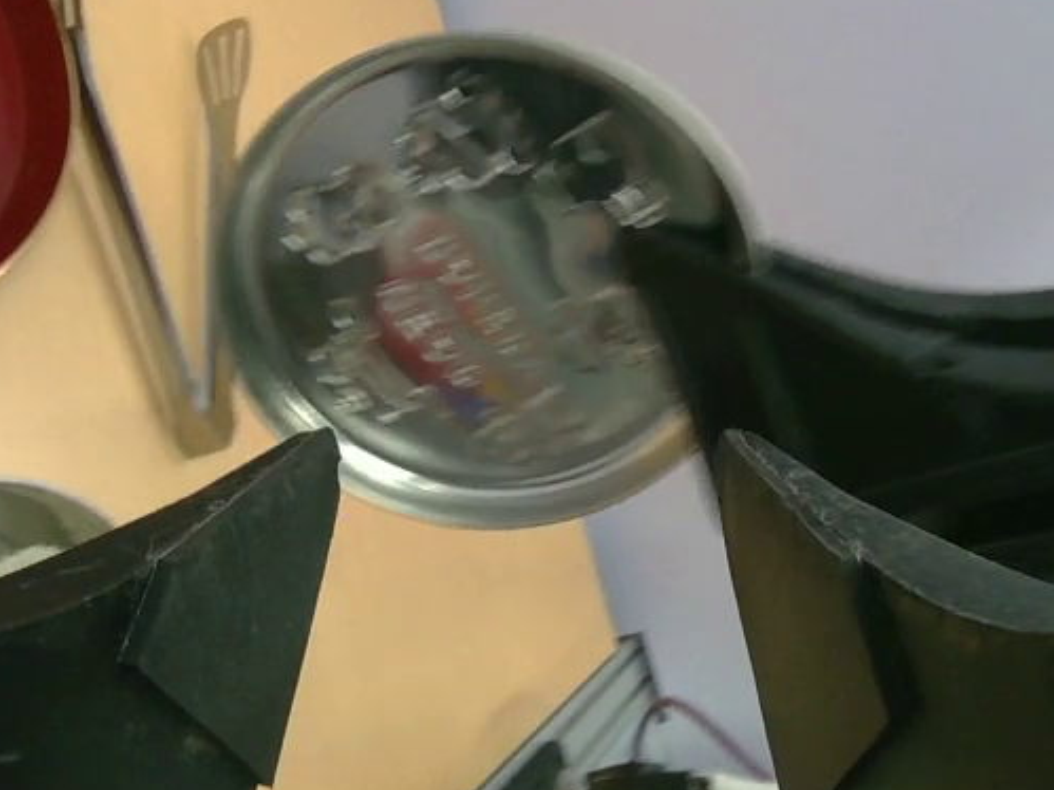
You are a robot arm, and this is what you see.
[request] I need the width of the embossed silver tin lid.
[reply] The real-world width of the embossed silver tin lid is close to 0.107 meters.
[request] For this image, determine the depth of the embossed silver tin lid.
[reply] From the look of it, the embossed silver tin lid is 0.214 meters from the camera.
